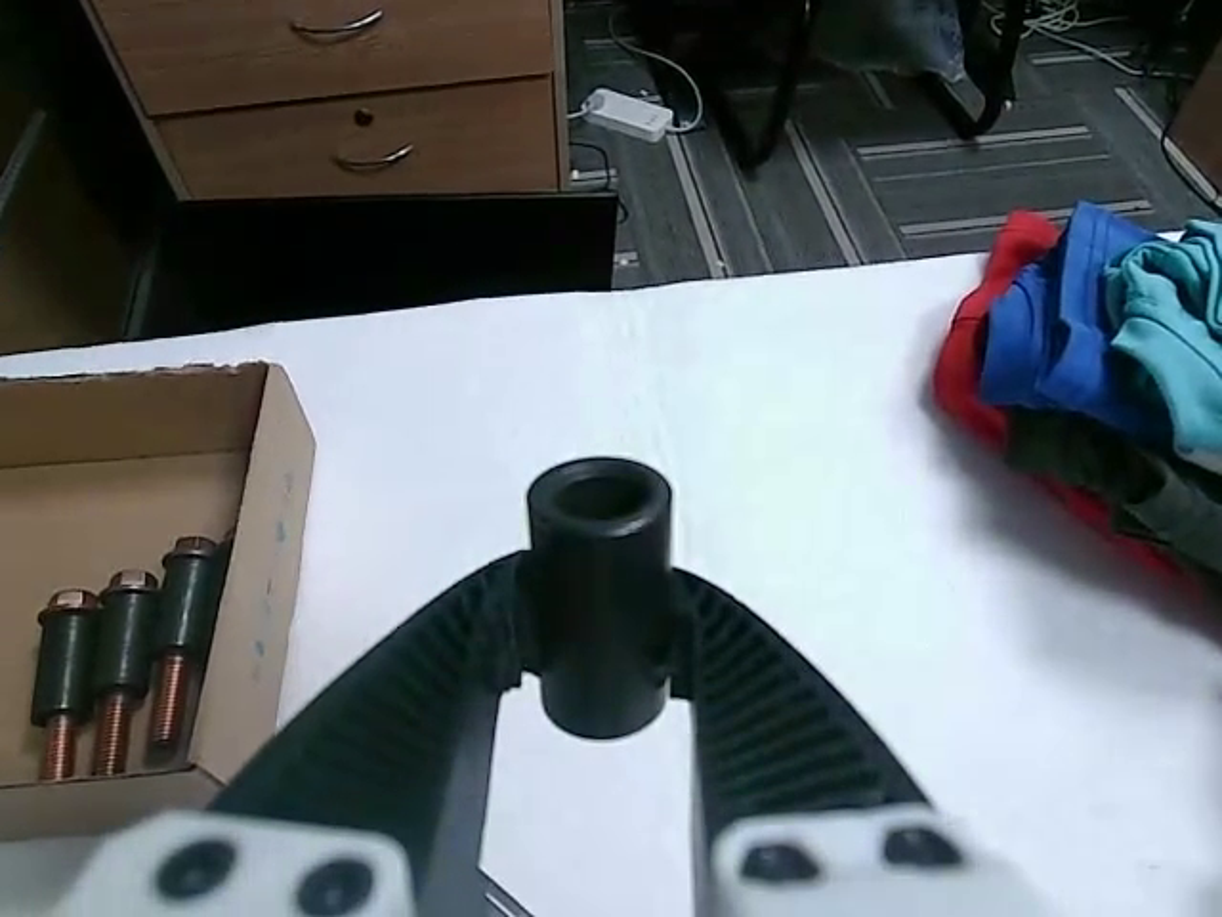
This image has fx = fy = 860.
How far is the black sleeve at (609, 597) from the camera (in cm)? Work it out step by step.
Physical size: about 2.2 cm
Endpoints: (525, 602), (674, 594)
Apparent size = sqrt((674 - 525)^2 + (602 - 594)^2) = 149 px
Distance from the camera = focal length * physical size / apparent size = 860 * 2.2 / 149 = 12.7 cm
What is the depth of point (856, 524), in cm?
33.5
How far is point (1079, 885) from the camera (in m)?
0.263
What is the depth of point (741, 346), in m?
0.390
